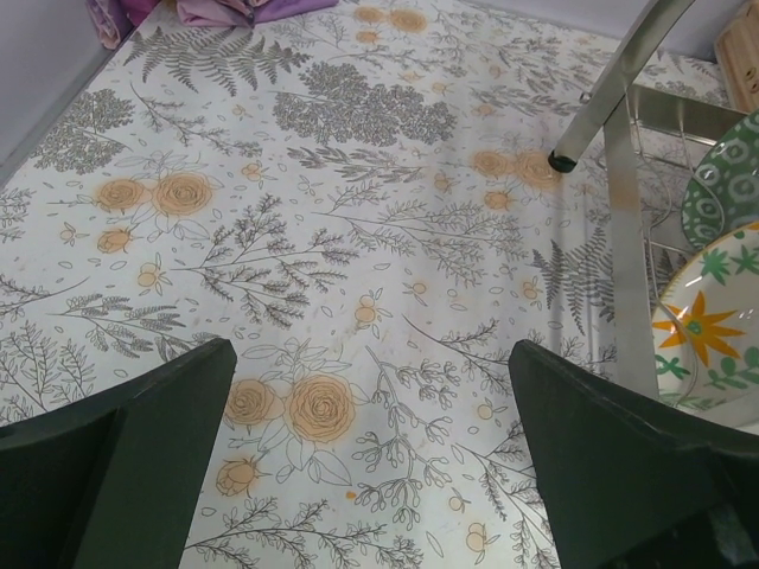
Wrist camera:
Question: Figure out the distance from the fingertips to the star-patterned bowl at (707, 355). (in inches)
Answer: The distance separating the star-patterned bowl at (707, 355) from the fingertips is 8.4 inches.

Question: For alignment with the green bowl at (728, 171), what lateral step should the arm take, in inches?
Answer: The TCP must translate sideways to align with the green bowl at (728, 171), by 9.8 inches to the right.

Question: how far do the fingers have to go forward to get to the green bowl at (728, 171)
(in inches)
Answer: The gripper's remaining advance to be level with the green bowl at (728, 171) is 7.4 inches.

